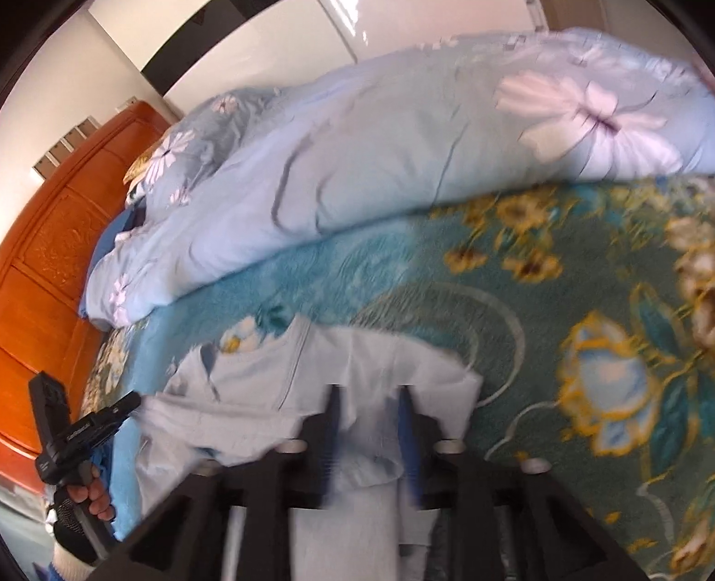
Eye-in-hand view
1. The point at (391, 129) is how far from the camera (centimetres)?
Depth: 27.0 cm.
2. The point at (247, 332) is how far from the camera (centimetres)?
Depth: 28.8 cm.
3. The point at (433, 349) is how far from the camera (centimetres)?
Depth: 17.1 cm.
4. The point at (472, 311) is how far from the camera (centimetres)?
Depth: 18.1 cm.
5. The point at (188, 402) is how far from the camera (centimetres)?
Depth: 24.8 cm.
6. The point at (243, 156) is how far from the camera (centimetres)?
Depth: 54.0 cm.
